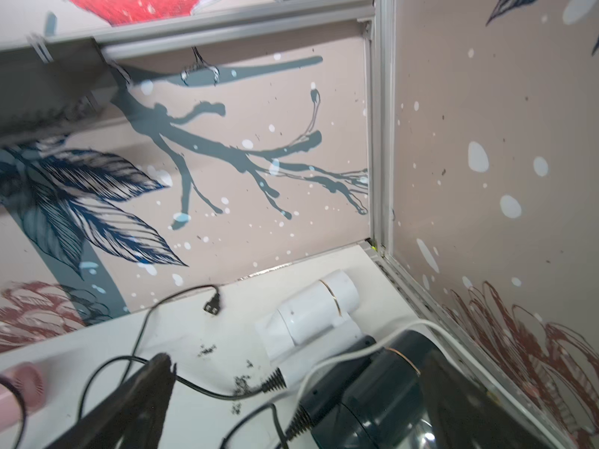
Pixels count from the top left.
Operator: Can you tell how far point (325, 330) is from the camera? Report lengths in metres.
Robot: 0.374
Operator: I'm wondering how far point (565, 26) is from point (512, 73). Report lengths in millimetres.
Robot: 45
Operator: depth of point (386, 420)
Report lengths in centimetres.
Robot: 24.4
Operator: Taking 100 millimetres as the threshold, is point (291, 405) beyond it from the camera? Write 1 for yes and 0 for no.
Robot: 1
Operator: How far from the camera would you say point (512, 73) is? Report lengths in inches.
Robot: 8.9
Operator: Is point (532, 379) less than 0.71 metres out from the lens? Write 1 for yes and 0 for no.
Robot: 1
